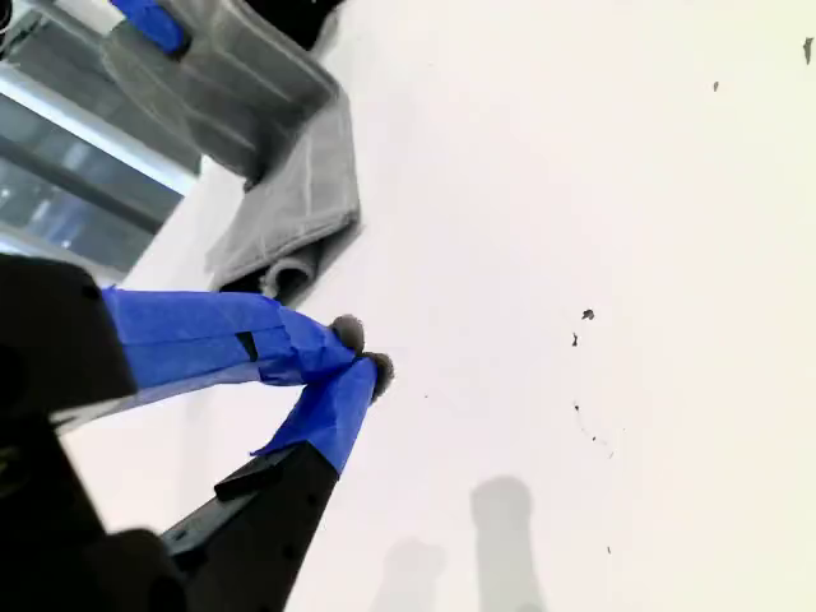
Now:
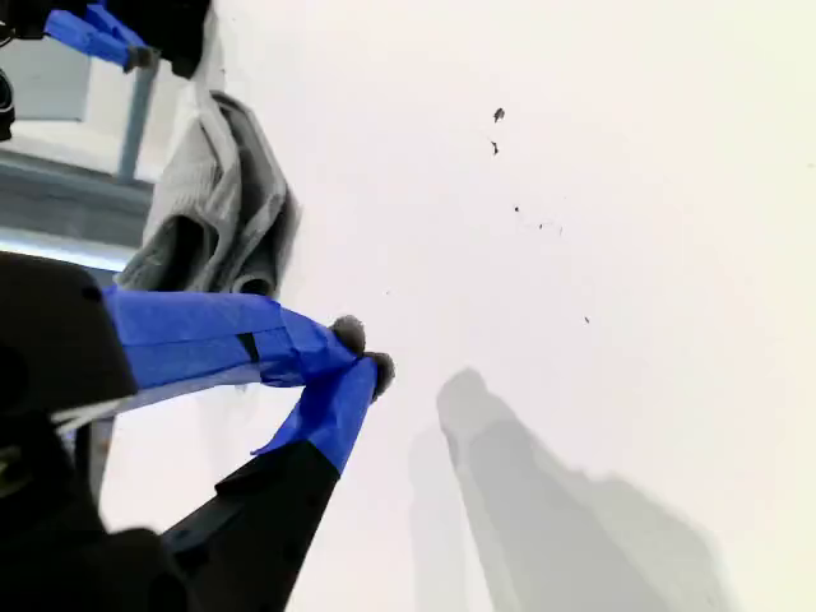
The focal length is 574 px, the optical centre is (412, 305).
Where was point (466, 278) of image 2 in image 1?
[505, 436]
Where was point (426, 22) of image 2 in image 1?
[551, 185]
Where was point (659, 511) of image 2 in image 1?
out of view
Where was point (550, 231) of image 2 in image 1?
[601, 449]
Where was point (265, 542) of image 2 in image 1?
on the gripper
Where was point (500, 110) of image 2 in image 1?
[590, 311]
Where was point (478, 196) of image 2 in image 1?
[543, 372]
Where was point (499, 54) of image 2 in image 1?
[608, 261]
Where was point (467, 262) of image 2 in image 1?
[511, 422]
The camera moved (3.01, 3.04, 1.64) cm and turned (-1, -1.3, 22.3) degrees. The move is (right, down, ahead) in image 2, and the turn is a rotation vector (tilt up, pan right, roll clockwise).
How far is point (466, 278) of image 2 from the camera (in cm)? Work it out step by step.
Same point in image 1: (505, 436)
Lens distortion: small
Without the rotation = (505, 436) rotated by (1, 1.3, -22.3) degrees = (559, 379)
Shift in y = 379 - 278 = 101 px
Pixels from centre = 379 - 305 = 74 px
Depth = (focal length * move down - pixels from centre * move ahead) / shift = (574 * 3.04 - 74 * 1.64) / 101 = (1744.96 - 121.36) / 101 = 1623.6 / 101 = 16.1 cm
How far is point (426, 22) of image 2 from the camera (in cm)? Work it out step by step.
Same point in image 1: (551, 185)
Lens distortion: small
Without the rotation = (551, 185) rotated by (1, 1.3, -22.3) degrees = (507, 127)
Shift in y = 127 - 22 = 105 px
Pixels from centre = 127 - 305 = -178 px
Depth = (focal length * move down - pixels from centre * move ahead) / shift = (574 * 3.04 - (-178) * 1.64) / 105 = (1744.96 - (-291.92)) / 105 = 2036.88 / 105 = 19.4 cm
